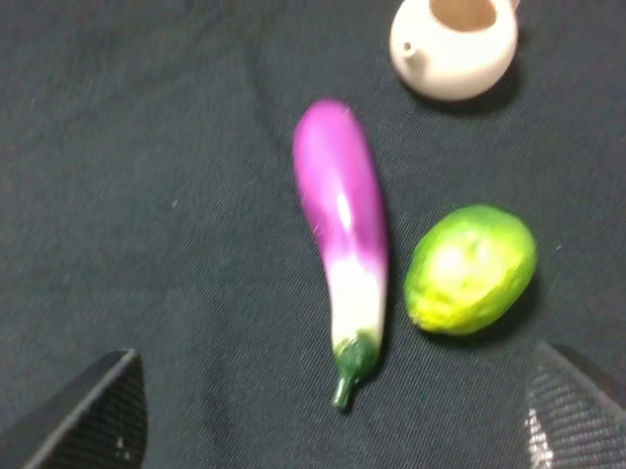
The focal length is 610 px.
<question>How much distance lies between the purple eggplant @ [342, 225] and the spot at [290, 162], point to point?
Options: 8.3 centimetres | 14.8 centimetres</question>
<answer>8.3 centimetres</answer>
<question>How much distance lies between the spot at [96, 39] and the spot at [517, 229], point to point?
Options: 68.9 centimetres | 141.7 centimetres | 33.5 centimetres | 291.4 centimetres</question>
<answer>33.5 centimetres</answer>
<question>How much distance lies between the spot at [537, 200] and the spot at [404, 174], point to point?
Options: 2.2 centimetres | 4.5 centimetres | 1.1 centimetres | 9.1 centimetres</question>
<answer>9.1 centimetres</answer>
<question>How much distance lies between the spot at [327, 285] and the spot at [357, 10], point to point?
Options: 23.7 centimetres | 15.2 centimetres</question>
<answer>23.7 centimetres</answer>
